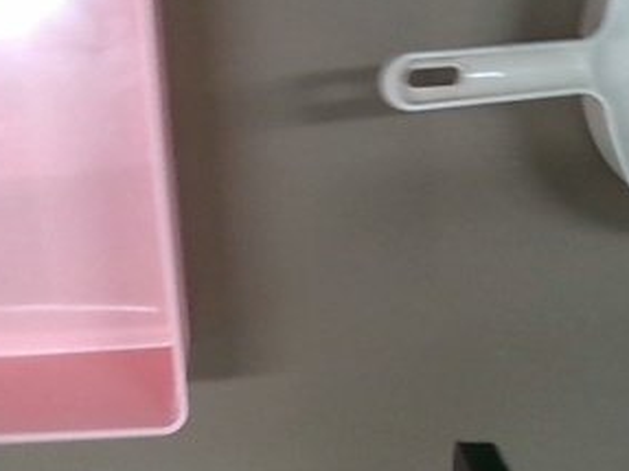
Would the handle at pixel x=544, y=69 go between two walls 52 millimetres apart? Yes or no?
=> Yes
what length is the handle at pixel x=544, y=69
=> 127 millimetres
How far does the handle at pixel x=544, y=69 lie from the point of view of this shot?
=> 506 millimetres
